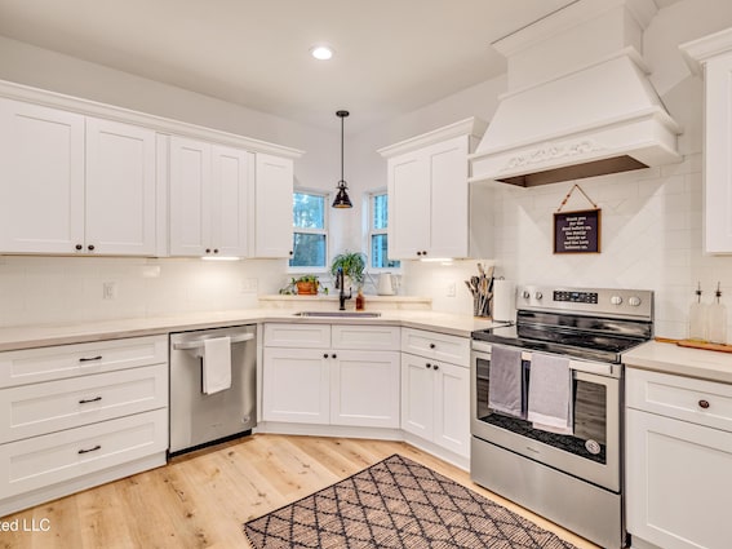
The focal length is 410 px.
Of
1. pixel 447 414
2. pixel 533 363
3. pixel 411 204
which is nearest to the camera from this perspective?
pixel 533 363

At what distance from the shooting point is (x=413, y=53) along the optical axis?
280cm

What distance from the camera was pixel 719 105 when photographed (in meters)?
1.88

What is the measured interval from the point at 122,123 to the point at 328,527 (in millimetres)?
2759

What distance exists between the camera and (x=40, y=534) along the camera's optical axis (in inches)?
75.7

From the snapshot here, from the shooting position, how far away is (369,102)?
3.60 metres

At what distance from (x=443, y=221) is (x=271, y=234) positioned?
1449mm

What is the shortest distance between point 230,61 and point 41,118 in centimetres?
123

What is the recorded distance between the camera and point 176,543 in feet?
6.18

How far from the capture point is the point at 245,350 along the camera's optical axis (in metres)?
2.99

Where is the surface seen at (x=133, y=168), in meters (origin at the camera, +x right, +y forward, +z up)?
(-1.58, 2.72, 0.72)

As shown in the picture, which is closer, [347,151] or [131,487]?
[131,487]

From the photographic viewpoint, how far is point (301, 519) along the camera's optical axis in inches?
81.8

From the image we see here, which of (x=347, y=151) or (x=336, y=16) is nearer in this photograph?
(x=336, y=16)

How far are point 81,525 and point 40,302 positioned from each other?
1.42m

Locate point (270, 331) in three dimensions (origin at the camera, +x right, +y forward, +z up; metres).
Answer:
(-0.73, 3.10, -0.43)

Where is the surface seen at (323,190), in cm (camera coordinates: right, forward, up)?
(-45, 428, 88)

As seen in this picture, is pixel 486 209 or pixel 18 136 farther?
pixel 486 209

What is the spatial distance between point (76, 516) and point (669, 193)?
3598mm

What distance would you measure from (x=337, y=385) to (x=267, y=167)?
1.89m

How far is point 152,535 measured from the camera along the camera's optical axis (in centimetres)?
193

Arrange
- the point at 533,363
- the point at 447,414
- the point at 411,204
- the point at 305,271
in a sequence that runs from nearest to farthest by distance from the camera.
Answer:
the point at 533,363, the point at 447,414, the point at 411,204, the point at 305,271

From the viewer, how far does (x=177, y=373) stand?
2645mm
